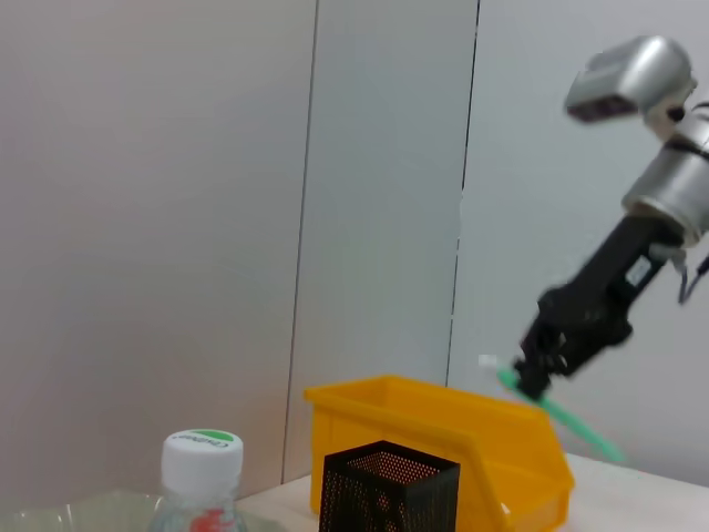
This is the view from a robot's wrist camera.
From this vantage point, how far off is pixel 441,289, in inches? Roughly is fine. 40 inches.
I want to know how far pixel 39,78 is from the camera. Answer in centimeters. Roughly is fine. 46 centimeters.
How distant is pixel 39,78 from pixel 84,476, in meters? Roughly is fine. 0.29 meters.
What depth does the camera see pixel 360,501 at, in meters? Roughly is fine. 0.46 meters.
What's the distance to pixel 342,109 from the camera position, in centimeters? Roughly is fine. 76 centimeters.
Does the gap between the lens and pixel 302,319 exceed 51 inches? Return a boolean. False
